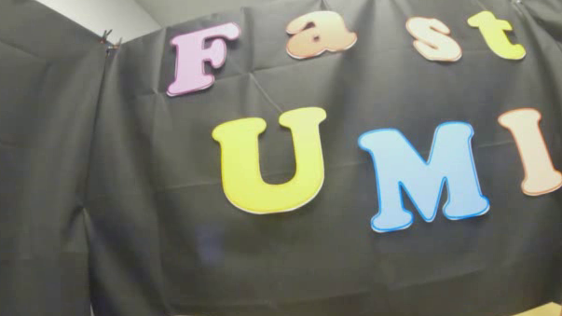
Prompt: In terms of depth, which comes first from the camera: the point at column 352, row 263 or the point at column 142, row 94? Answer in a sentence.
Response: Out of the point at column 352, row 263 and the point at column 142, row 94, closest to the camera is the point at column 352, row 263.

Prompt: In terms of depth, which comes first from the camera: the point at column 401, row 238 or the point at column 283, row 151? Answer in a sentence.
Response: Out of the point at column 401, row 238 and the point at column 283, row 151, closest to the camera is the point at column 401, row 238.

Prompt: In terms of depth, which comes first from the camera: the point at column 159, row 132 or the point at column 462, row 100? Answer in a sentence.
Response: Out of the point at column 159, row 132 and the point at column 462, row 100, closest to the camera is the point at column 462, row 100.

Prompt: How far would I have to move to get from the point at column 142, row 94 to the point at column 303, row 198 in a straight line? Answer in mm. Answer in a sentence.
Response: The point at column 303, row 198 lies at a distance from the point at column 142, row 94 of about 771 mm.

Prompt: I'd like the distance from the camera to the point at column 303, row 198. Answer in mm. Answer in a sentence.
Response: Measured from the camera, the point at column 303, row 198 is 833 mm away.

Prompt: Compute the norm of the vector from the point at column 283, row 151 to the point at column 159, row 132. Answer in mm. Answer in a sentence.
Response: The distance from the point at column 283, row 151 to the point at column 159, row 132 is 445 mm.

